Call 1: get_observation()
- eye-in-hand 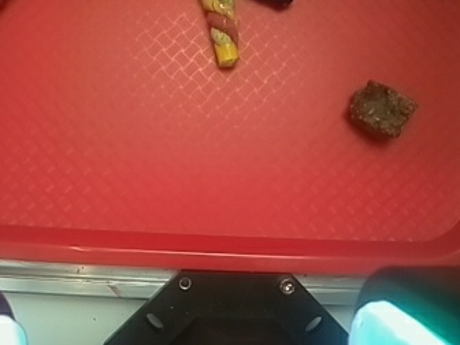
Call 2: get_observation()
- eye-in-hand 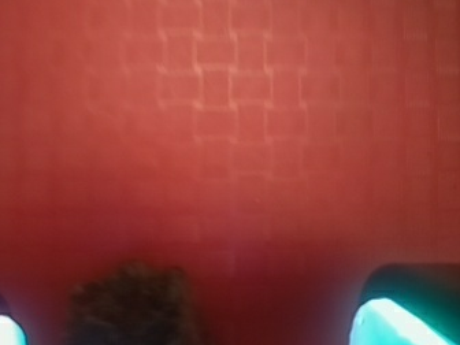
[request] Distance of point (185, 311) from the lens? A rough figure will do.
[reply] 9 centimetres
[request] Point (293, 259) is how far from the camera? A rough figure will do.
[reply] 11 centimetres
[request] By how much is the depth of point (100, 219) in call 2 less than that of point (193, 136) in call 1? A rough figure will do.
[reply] 18 centimetres
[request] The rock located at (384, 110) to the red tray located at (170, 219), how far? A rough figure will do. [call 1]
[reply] 14 centimetres
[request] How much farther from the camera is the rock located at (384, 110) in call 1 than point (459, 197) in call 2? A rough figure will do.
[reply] 16 centimetres
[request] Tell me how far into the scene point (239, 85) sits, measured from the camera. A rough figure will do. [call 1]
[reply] 28 centimetres
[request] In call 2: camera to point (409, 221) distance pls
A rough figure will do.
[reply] 11 centimetres
